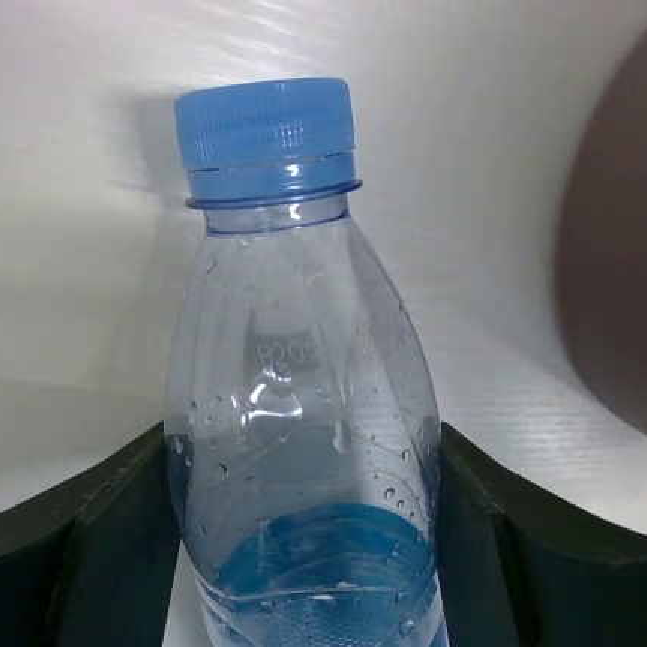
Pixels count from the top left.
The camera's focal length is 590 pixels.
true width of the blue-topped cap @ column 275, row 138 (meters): 0.019
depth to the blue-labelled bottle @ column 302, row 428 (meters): 0.103
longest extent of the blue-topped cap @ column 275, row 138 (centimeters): 3.2
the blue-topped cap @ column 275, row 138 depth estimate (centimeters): 9.9
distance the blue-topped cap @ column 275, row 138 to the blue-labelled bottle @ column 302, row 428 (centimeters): 5.0
